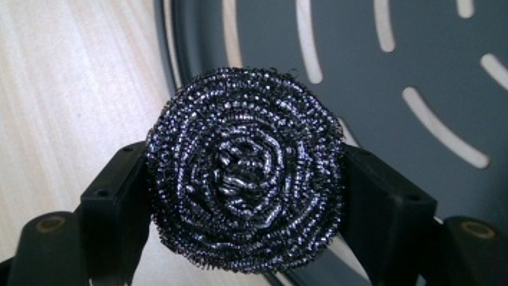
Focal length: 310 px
> Please work out how wide the round steel-wool scourer at (x=246, y=150) is.
1.8 inches.
> Depth comparison between the dark grey quarter-round slotted tray at (x=444, y=40) and the round steel-wool scourer at (x=246, y=150): which is farther?
The dark grey quarter-round slotted tray.
